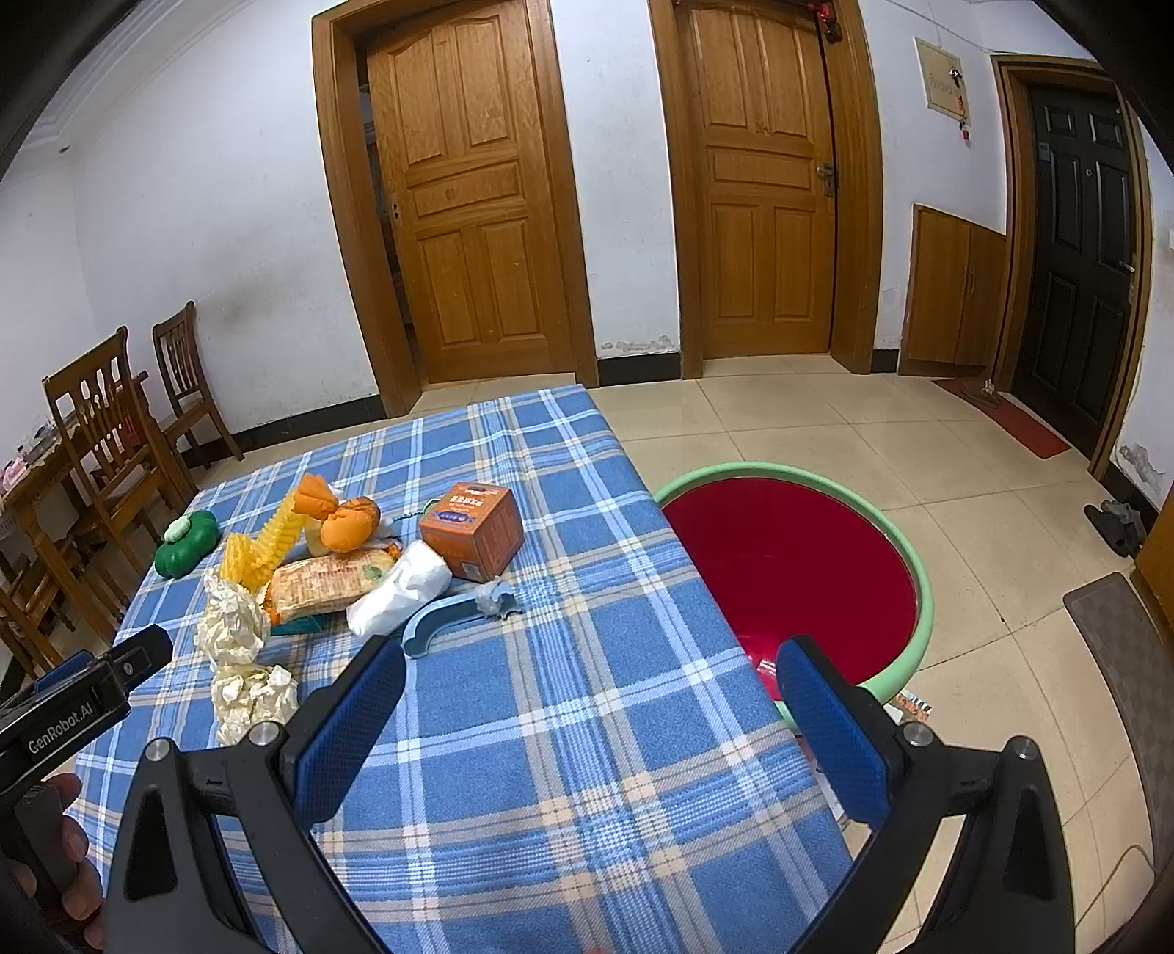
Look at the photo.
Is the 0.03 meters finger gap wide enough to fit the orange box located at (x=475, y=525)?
No.
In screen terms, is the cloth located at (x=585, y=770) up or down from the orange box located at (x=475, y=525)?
Down.
